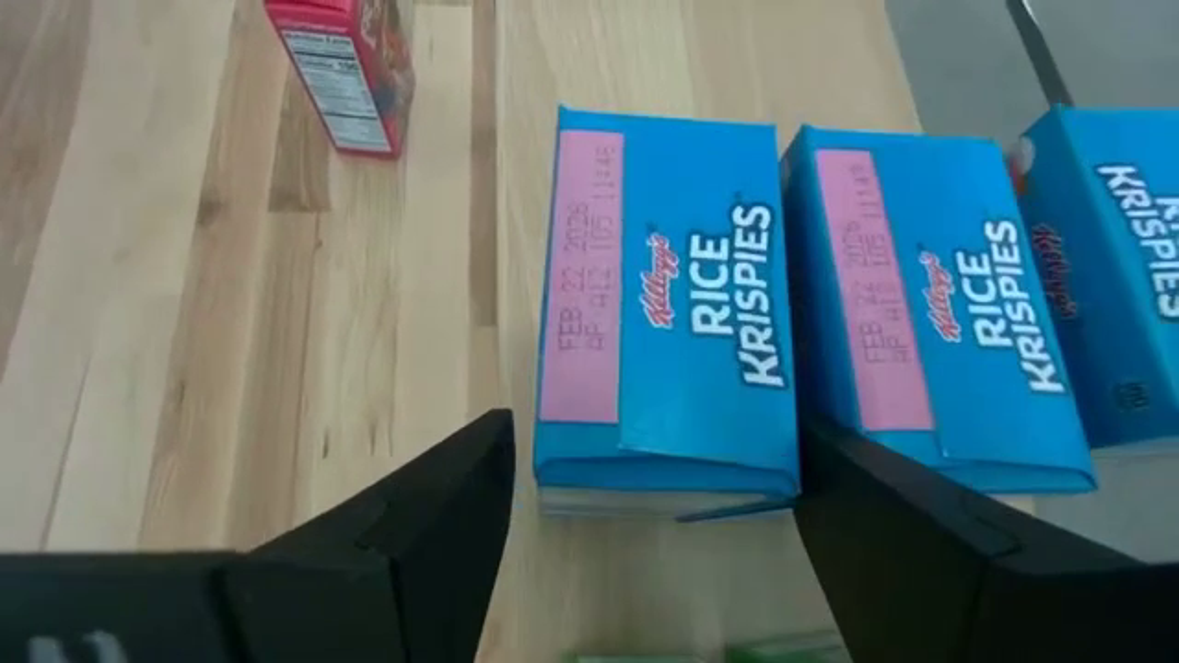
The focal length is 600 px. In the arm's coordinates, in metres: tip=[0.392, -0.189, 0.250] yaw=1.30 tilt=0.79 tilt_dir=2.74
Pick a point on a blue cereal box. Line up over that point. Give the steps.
Blue cereal box: at (665, 380)
Spot straight below the gripper: (654, 437)
Offset right in the picture ~ -0.003 m
Offset up in the picture ~ 0.003 m
Picture right, in the arm's axes = (cos(yaw), sin(yaw)) = (cos(1.30), sin(1.30)) = (0.267, 0.964)
Picture up, in the arm's axes = (-sin(yaw), cos(yaw)) = (-0.964, 0.267)
Move = offset right * picture right + offset up * picture up = -0.003 * (0.267, 0.964) + 0.003 * (-0.964, 0.267) = (-0.004, -0.002) m
Goal = tip + move = (0.392, -0.189) + (-0.004, -0.002) = (0.388, -0.191) m
Length of the move = sqrt((-0.004)**2 + (-0.002)**2) = 0.004 m
Lined up before moving (within 0.02 m)? 0.004 < 0.02, so yes
